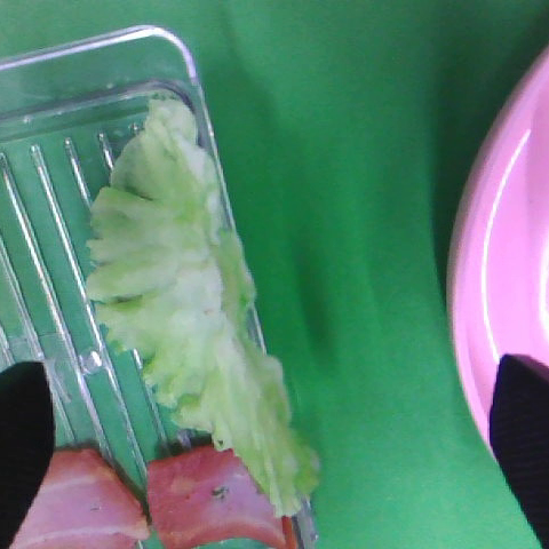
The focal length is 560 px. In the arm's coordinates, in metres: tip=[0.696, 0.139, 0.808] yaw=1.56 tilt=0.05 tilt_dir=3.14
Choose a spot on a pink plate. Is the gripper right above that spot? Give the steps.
Pink plate: at (526, 233)
Where the gripper would land: (267, 274)
Offset right in the image ≈ 0.082 m
Offset up in the image ≈ 0.018 m
Image right, in the arm's axes = (cos(yaw), sin(yaw)) = (cos(1.56), sin(1.56)) = (0.011, 1.000)
Image up, in the arm's axes = (-sin(yaw), cos(yaw)) = (-1.000, 0.011)
Move = offset right × image right + offset up × image up = 0.082 × (0.011, 1.000) + 0.018 × (-1.000, 0.011) = (-0.017, 0.082) m
New position = tip + move = (0.696, 0.139) + (-0.017, 0.082) = (0.679, 0.221) m
Length of the move = √((-0.017)² + 0.082²) = 0.084 m
Lined up (within 0.02 m)? 0.084 ≥ 0.02, so no
